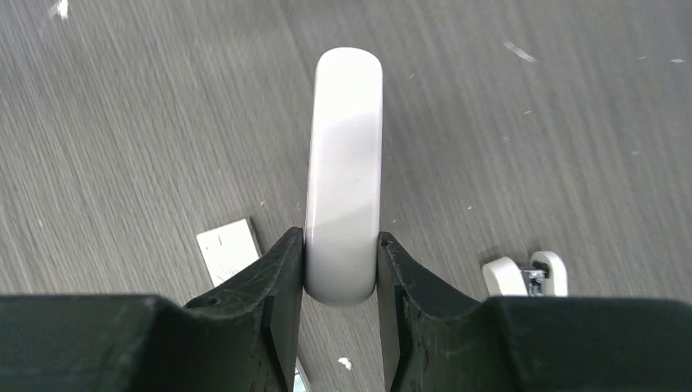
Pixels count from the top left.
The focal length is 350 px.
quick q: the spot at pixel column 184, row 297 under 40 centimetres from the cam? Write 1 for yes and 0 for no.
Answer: 1
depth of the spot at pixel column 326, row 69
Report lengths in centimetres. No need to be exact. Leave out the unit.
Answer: 14
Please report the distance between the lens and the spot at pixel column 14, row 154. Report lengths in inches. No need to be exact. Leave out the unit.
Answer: 8
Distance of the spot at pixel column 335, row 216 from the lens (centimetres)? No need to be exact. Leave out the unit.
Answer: 13
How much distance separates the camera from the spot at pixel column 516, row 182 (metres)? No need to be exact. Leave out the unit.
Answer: 0.24
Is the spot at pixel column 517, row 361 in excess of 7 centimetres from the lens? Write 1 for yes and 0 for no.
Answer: 0
